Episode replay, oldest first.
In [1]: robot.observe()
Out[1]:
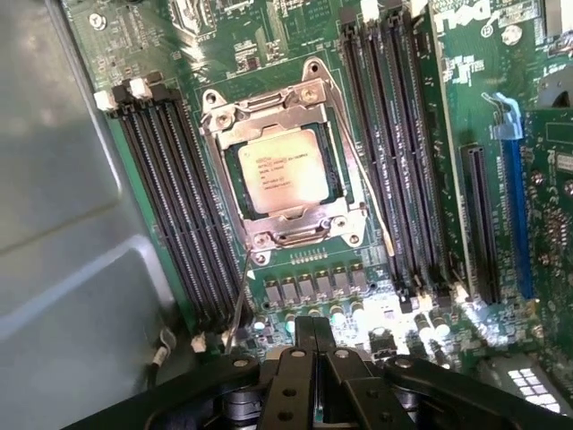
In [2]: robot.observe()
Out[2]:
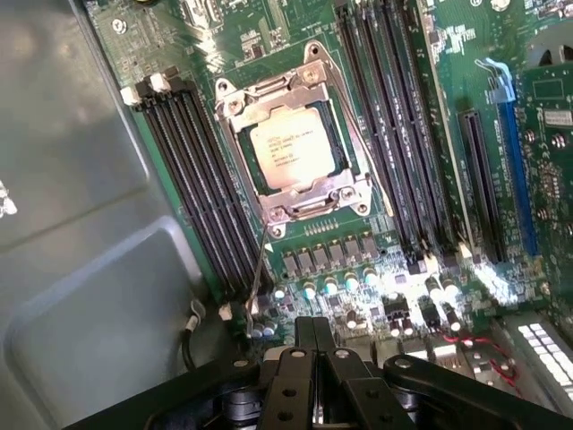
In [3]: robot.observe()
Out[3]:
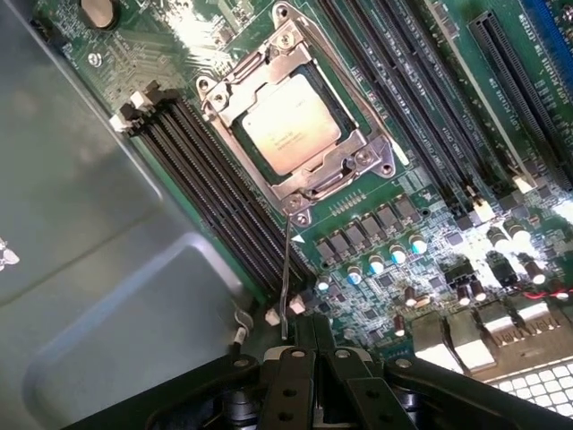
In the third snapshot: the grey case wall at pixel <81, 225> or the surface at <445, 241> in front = grey case wall at pixel <81, 225>
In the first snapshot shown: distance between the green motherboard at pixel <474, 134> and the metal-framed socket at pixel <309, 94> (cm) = 8.7
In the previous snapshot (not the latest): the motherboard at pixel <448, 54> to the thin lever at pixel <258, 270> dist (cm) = 16.6
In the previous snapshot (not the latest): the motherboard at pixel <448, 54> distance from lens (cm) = 18.3
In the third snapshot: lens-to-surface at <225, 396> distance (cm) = 9.3
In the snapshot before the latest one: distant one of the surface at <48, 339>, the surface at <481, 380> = surface at <481, 380>
